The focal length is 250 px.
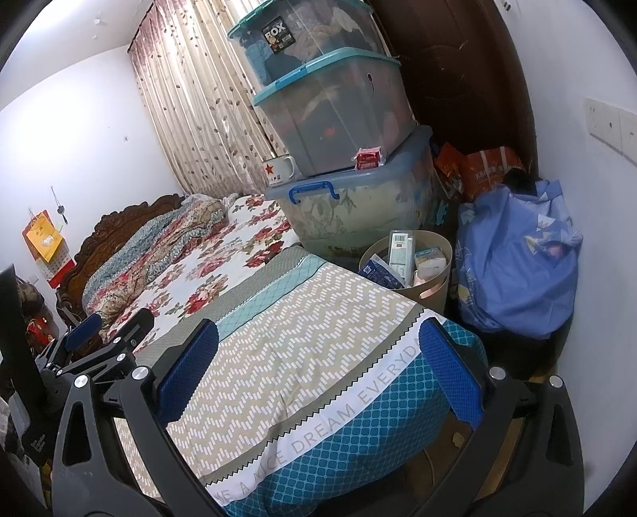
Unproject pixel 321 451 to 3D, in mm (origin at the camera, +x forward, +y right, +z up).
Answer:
(230, 5, -239)

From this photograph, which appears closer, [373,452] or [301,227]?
[373,452]

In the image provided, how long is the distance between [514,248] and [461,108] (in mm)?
886

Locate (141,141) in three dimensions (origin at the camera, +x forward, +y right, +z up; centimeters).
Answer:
(192.6, -189.7, 123.5)

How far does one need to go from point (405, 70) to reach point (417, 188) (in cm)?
91.1

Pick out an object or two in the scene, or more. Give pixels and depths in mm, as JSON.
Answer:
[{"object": "folded quilt", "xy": [303, 358], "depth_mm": 377}, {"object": "round beige waste bin", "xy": [410, 275], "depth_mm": 529}]

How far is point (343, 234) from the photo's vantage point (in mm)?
706

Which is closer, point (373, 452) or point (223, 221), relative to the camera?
point (373, 452)

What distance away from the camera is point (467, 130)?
3.287 ft

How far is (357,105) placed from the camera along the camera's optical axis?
1.682ft

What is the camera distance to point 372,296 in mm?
440

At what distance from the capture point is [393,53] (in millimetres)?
961

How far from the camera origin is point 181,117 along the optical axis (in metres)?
1.68

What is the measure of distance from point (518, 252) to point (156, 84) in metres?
2.94

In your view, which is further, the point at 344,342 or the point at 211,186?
the point at 211,186

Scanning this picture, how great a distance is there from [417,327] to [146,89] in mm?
3078

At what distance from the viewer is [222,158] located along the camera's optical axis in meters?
1.71

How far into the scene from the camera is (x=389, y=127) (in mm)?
596
